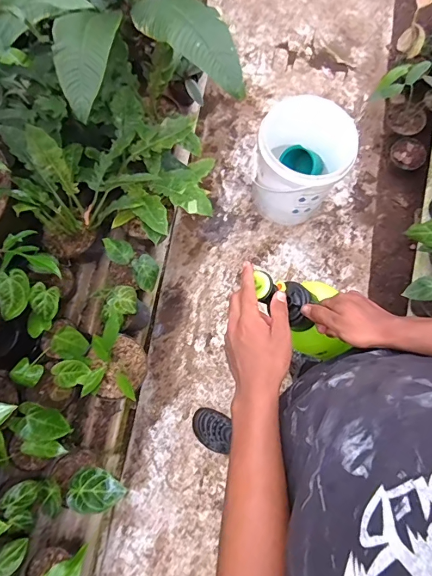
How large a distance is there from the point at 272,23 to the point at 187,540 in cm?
212.5

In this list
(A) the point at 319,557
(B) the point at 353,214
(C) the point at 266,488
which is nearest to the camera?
(A) the point at 319,557

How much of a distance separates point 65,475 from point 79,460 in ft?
0.166

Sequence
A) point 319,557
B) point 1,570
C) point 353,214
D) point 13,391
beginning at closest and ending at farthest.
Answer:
point 319,557 < point 1,570 < point 13,391 < point 353,214

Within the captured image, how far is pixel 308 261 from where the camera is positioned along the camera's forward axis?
1.579m

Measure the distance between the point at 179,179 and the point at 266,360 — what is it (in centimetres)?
69.5

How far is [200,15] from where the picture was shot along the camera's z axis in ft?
2.494

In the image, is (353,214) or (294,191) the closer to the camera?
(294,191)

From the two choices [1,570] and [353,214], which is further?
[353,214]

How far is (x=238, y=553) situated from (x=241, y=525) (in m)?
0.023

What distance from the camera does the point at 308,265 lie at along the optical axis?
1.580 m

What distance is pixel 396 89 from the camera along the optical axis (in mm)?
1486

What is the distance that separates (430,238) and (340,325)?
77.1 cm

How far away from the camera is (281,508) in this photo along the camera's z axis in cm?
38.4

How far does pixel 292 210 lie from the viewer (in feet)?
4.752

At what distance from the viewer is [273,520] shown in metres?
0.376

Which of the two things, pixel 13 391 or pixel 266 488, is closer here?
pixel 266 488

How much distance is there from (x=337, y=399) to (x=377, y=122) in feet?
5.761

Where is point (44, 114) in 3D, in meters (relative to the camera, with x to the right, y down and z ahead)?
(-0.468, -0.475, 1.101)

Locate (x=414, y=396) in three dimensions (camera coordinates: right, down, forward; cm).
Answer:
(18.3, 10.0, 37.1)

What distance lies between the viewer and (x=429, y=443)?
31.7cm

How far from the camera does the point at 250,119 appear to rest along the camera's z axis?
5.764 ft

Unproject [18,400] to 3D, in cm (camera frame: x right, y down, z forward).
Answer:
(-54.8, 31.2, 112.0)
